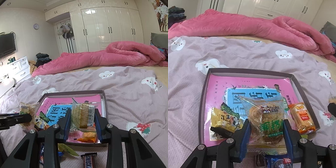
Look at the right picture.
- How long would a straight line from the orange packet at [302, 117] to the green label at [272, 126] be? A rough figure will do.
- 17 centimetres
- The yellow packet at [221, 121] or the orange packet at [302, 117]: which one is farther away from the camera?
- the orange packet
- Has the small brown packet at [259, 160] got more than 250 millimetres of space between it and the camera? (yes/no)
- no
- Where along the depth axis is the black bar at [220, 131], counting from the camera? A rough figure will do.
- 18 centimetres
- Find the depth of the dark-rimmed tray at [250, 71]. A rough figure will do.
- 32 centimetres
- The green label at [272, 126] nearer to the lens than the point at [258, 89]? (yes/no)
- yes
